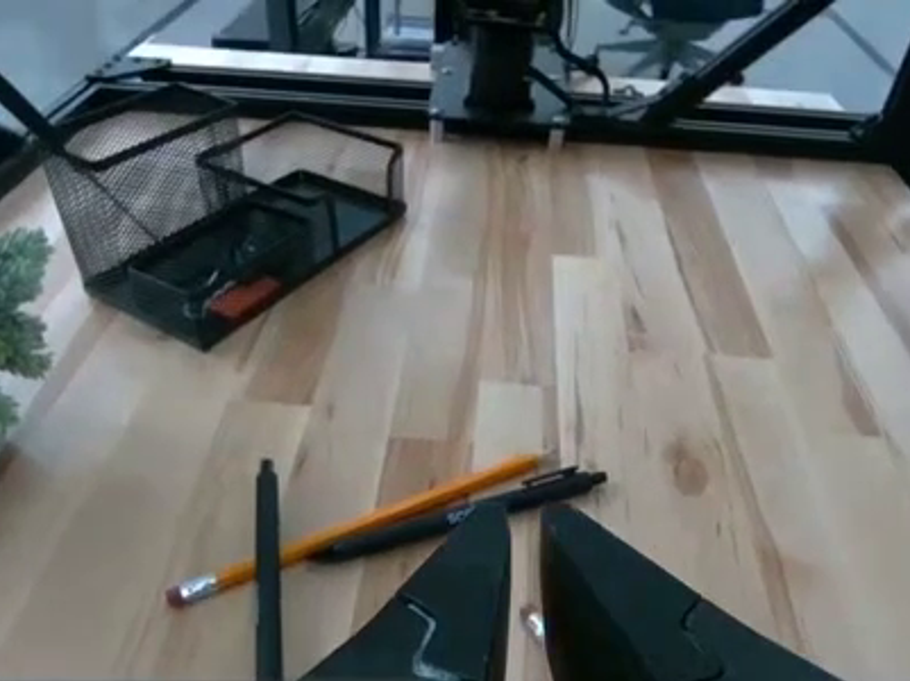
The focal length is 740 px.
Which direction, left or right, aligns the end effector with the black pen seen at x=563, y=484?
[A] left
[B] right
[B] right

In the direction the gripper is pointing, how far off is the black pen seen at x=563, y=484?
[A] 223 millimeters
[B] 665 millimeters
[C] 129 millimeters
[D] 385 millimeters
[A] 223 millimeters

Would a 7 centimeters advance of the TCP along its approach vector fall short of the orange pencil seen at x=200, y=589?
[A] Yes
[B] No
[A] Yes

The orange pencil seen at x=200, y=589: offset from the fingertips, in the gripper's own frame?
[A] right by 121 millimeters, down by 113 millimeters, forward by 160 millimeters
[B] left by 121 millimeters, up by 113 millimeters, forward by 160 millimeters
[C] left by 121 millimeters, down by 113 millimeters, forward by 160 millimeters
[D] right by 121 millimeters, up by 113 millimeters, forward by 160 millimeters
[C] left by 121 millimeters, down by 113 millimeters, forward by 160 millimeters

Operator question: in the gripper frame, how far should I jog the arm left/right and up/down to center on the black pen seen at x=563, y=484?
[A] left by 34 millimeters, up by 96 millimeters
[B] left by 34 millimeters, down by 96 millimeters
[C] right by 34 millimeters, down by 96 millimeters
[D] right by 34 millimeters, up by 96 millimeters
[C] right by 34 millimeters, down by 96 millimeters

